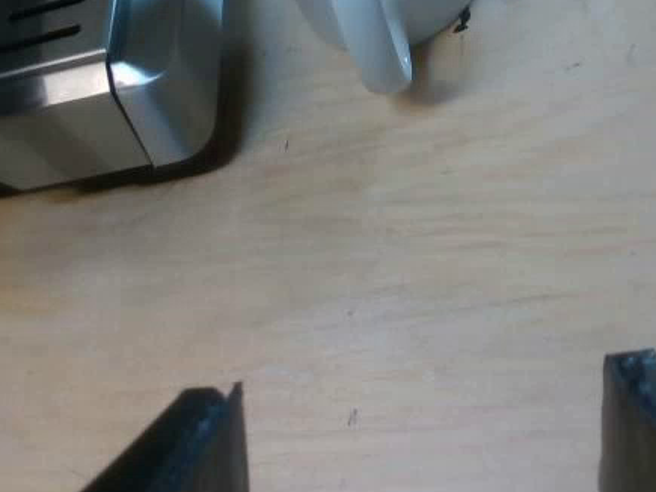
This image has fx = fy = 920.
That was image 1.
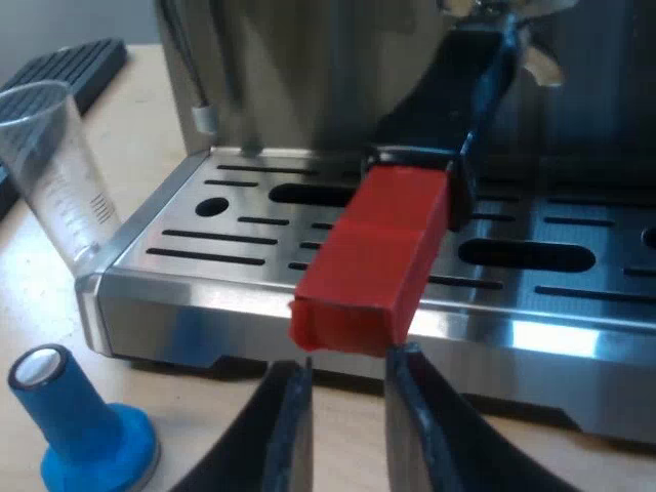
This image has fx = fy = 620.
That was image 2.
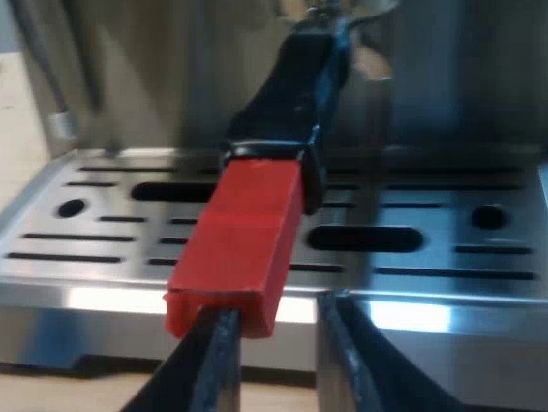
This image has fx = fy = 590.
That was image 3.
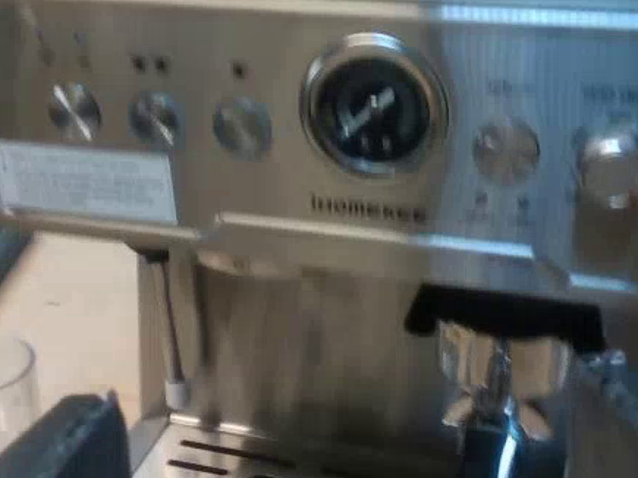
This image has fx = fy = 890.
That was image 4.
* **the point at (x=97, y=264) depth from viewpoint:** 31.0 inches
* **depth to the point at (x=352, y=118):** 11.0 inches
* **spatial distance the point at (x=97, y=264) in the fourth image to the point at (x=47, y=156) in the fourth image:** 19.0 inches
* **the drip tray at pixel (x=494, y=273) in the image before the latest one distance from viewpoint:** 9.8 inches
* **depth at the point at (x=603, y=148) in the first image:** 12.5 inches
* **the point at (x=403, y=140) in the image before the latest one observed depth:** 12.9 inches
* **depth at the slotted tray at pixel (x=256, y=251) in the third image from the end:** 12.0 inches
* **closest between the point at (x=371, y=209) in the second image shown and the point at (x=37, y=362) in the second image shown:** The point at (x=371, y=209) in the second image shown
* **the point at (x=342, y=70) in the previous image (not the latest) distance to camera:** 8.6 inches
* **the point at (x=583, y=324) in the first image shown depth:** 11.4 inches
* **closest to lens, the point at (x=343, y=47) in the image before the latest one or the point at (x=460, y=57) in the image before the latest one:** The point at (x=343, y=47) in the image before the latest one
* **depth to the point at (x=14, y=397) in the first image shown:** 13.8 inches
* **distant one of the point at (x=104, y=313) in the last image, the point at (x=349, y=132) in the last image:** The point at (x=104, y=313) in the last image
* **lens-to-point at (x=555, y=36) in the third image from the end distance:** 11.3 inches
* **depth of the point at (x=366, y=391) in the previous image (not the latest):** 3.6 inches
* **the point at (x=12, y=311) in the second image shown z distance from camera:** 15.4 inches
